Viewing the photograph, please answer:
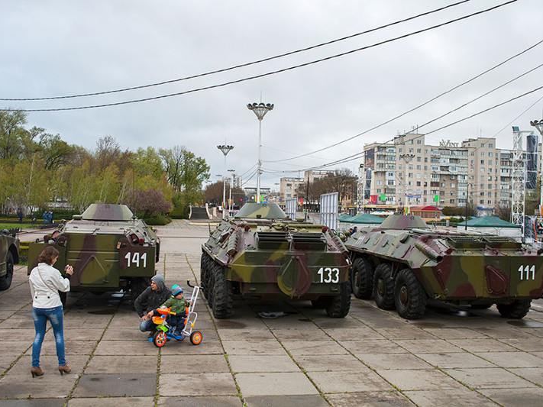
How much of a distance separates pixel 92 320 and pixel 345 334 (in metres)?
4.49

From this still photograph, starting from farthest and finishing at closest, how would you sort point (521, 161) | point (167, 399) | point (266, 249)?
1. point (521, 161)
2. point (266, 249)
3. point (167, 399)

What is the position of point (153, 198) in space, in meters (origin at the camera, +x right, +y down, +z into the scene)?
(-11.75, -0.45, 52.27)

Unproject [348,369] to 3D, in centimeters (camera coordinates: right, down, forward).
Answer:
(100, 215, 685)

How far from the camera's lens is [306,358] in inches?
288

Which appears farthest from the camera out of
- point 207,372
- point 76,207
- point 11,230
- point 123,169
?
point 123,169

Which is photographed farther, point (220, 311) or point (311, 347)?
point (220, 311)

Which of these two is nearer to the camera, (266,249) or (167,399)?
(167,399)

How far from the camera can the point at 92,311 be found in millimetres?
10287

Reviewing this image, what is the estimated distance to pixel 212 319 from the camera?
9.78 metres

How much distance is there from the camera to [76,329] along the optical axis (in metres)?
8.63

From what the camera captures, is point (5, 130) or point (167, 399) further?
point (5, 130)

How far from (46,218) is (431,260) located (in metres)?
38.2

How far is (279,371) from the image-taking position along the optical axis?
6646 mm

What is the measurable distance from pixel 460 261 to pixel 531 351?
1.95m

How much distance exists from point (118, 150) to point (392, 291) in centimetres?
6709

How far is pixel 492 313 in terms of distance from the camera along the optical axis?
1131cm

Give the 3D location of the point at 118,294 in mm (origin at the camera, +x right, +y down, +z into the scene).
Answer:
(-3610, 2149, 12443)

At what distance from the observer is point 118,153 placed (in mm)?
72679

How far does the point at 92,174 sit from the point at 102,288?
1692 inches

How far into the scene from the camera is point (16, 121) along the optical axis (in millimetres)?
57115

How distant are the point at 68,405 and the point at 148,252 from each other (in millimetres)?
4969

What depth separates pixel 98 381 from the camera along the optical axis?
6.00m
